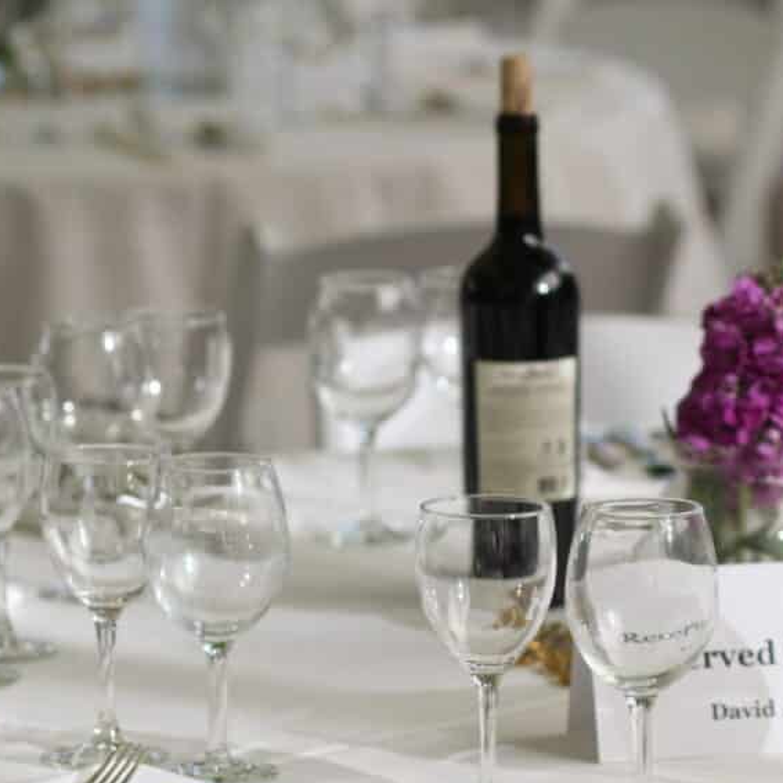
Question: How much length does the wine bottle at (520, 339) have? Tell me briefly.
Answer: Around 0.33 metres long.

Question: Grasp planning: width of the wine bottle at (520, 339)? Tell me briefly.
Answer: About 0.07 metres.

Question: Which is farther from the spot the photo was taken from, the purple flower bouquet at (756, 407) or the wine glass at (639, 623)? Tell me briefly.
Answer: The purple flower bouquet is further.

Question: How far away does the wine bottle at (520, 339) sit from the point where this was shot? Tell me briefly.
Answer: 2.09 metres from the camera.

